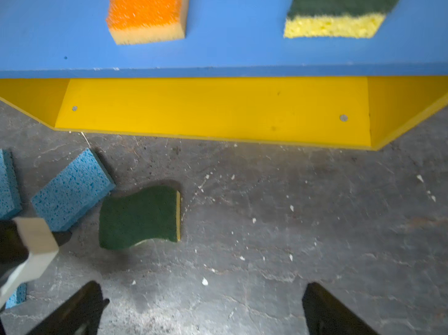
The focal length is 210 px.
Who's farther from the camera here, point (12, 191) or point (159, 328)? Point (12, 191)
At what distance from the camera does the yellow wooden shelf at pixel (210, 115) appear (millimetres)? About 314mm
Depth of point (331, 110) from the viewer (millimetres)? About 297mm
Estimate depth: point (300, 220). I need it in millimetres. About 272mm
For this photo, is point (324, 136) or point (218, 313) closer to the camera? Point (218, 313)
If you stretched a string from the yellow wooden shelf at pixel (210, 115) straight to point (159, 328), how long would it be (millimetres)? About 276mm
